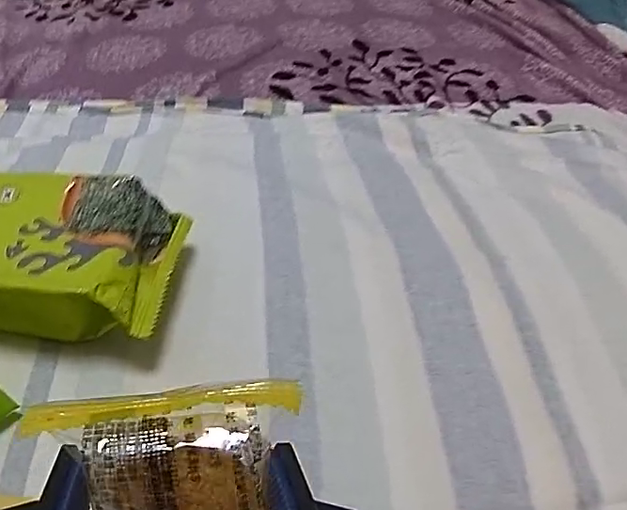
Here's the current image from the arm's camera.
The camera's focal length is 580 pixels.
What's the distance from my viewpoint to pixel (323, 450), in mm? 197 millimeters.
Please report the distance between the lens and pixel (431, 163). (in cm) 37.4 centimeters.
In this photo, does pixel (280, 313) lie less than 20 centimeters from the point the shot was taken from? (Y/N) N.
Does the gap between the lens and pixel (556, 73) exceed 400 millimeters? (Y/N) Y.
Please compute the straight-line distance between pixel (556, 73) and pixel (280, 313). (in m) 0.593 meters.
